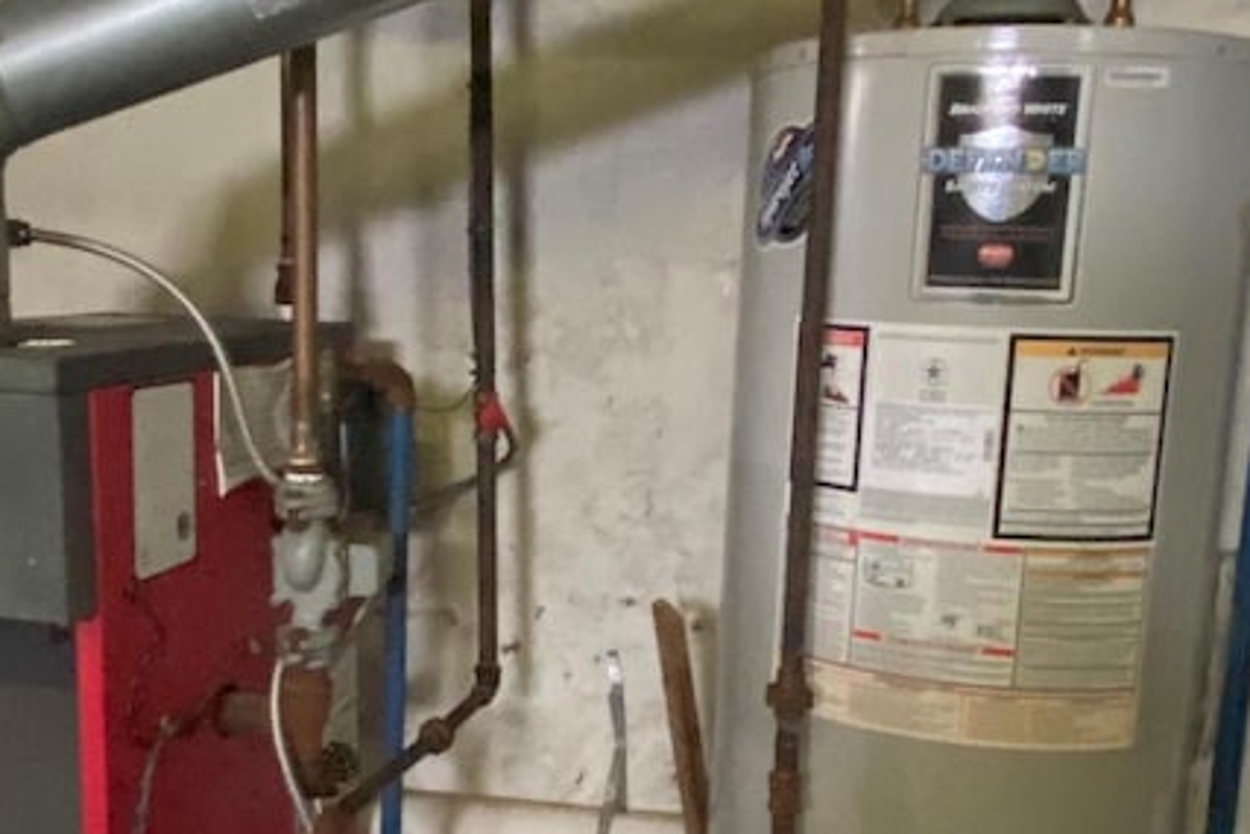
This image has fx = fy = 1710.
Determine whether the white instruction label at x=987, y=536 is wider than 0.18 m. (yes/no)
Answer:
yes
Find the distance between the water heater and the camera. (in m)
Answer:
About 1.82 m.
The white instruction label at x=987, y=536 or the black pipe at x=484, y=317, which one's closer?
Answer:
Going with the white instruction label.
